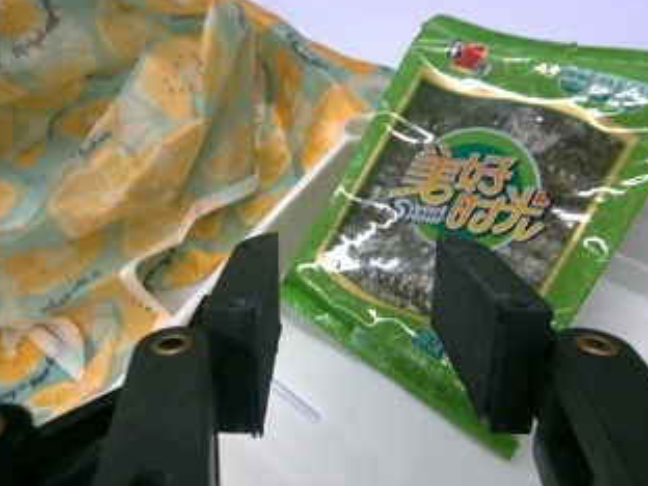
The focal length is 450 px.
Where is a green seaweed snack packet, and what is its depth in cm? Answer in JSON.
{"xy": [526, 136], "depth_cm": 16.9}
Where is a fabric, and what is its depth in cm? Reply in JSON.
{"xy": [75, 192], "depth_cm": 19.2}
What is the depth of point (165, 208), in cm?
20.2
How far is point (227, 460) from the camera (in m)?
0.176
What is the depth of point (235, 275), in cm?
8.3
